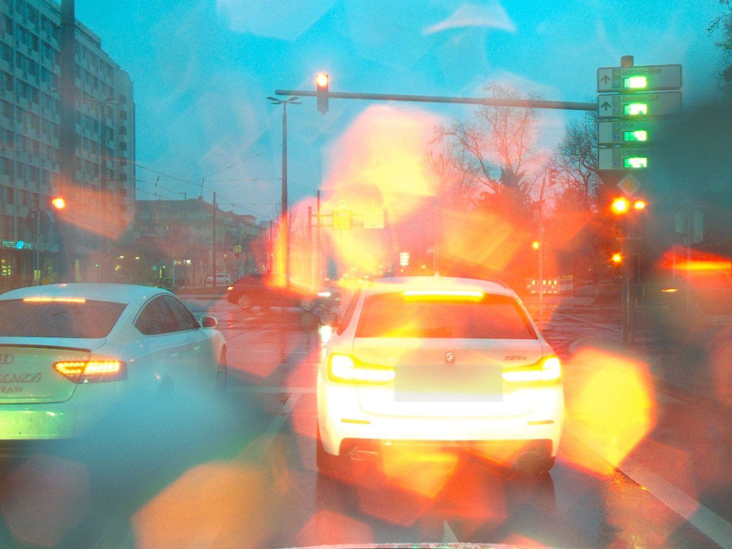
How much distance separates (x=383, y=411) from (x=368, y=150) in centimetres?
6501

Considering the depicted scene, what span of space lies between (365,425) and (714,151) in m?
13.7

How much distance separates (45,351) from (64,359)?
13 cm

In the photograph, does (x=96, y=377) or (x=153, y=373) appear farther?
(x=153, y=373)

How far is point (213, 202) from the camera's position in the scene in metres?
48.6

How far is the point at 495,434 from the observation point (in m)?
4.81

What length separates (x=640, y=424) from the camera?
466cm

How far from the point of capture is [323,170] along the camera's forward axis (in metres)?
69.1

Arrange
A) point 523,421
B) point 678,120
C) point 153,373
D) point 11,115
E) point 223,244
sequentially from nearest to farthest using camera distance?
point 523,421 < point 153,373 < point 678,120 < point 223,244 < point 11,115

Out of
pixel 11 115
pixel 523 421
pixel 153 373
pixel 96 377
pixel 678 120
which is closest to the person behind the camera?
pixel 523 421

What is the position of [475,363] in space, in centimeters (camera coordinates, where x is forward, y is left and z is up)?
(488, -73, -57)

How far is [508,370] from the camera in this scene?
489cm

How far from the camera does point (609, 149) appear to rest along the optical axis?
16200 millimetres

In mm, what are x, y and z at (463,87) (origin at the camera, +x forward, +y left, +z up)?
(4880, -649, 1184)

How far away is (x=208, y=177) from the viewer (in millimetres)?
48258

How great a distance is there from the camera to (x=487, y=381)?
485cm

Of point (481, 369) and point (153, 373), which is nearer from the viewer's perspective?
point (481, 369)

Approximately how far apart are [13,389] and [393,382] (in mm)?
2573

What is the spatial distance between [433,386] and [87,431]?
2.38 meters

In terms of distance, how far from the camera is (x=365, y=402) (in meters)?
4.89

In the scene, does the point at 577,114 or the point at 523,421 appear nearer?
the point at 523,421

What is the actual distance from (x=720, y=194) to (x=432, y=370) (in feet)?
43.1

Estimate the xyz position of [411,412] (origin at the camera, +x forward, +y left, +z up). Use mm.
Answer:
(4862, -301, -866)
